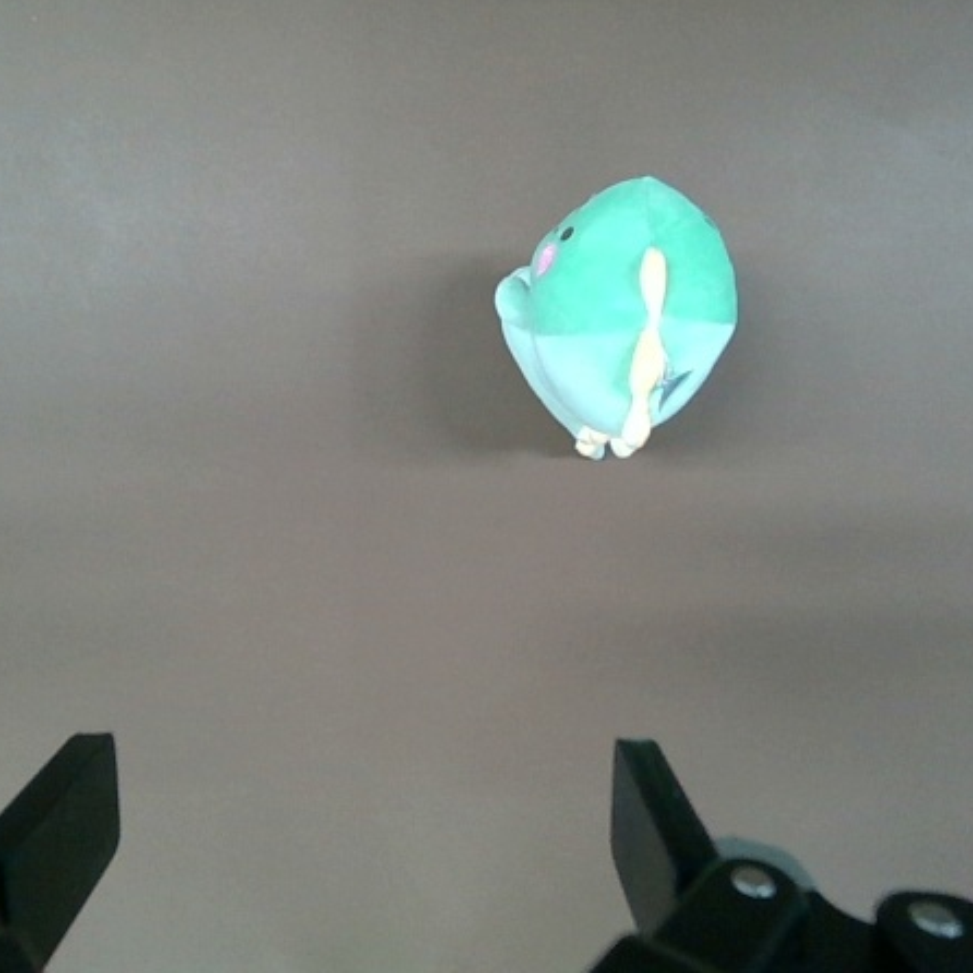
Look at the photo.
Which ways, and how much each, should the gripper shift so its fingertips land on the plush @ (620, 317)?
(A) right: 4.1 inches, up: 3.8 inches, forward: 9.9 inches
(B) left: 4.1 inches, down: 3.8 inches, forward: 9.9 inches
(C) left: 4.1 inches, up: 3.8 inches, forward: 9.9 inches
(D) right: 4.1 inches, down: 3.8 inches, forward: 9.9 inches
Answer:
(A) right: 4.1 inches, up: 3.8 inches, forward: 9.9 inches
